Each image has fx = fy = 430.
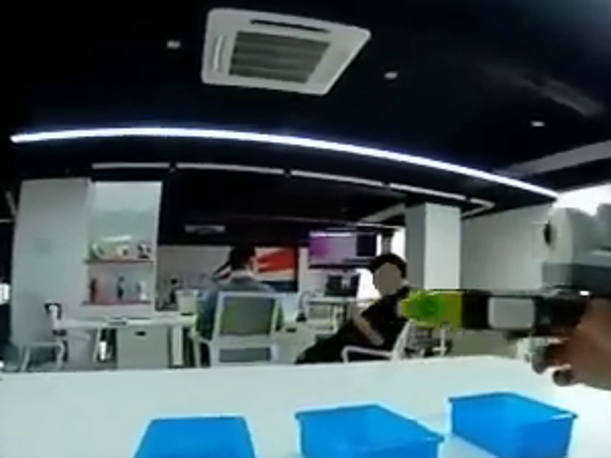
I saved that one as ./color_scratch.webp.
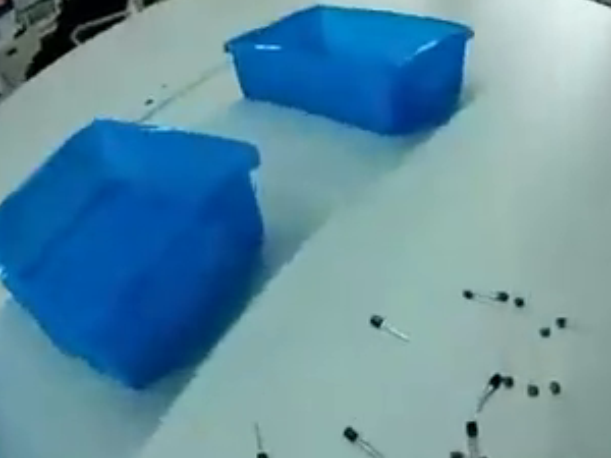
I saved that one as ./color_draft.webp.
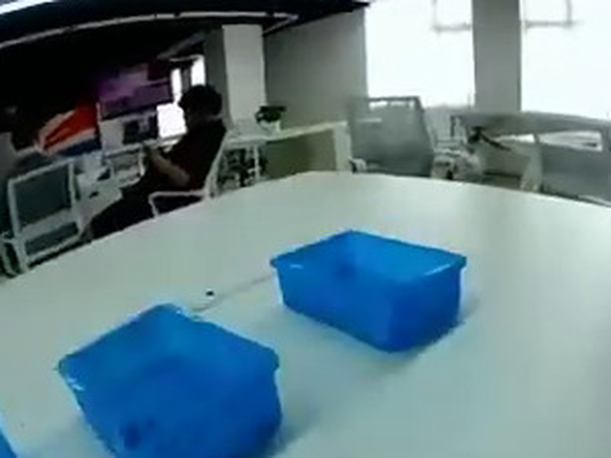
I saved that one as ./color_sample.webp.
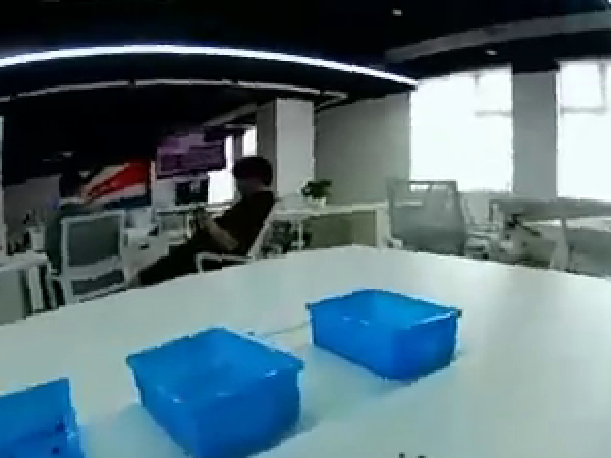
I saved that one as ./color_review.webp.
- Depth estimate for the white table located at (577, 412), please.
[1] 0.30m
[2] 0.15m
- 1
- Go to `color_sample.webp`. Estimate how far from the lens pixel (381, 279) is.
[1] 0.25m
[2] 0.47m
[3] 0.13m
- 2
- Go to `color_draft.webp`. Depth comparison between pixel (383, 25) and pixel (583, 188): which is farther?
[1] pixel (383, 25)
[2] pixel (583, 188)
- 1
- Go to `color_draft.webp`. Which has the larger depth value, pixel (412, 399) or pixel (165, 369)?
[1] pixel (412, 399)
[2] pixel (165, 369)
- 2
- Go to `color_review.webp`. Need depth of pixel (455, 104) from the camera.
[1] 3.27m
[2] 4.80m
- 2
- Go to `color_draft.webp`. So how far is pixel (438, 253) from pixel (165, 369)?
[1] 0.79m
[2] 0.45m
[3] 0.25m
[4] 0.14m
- 4
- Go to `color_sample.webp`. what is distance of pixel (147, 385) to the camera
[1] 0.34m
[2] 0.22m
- 1
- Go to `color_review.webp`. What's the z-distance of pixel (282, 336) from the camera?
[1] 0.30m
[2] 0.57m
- 2
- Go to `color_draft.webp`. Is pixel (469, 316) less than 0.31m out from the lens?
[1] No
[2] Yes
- 2
